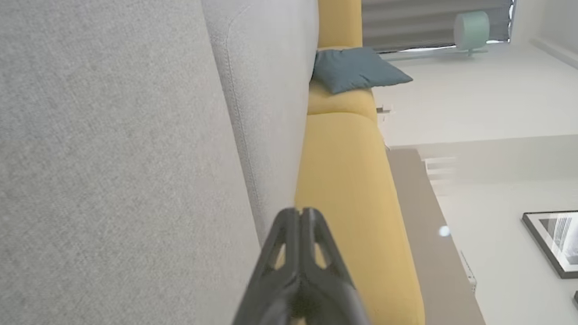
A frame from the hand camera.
the teal pillow located at <356, 69> distance from viewpoint (metres): 1.98
the spot at pixel <466, 5> distance from viewpoint (metres): 3.49
the spot at pixel <61, 182> distance from viewpoint (metres): 0.18
the spot at pixel <491, 5> distance from viewpoint (metres): 3.48
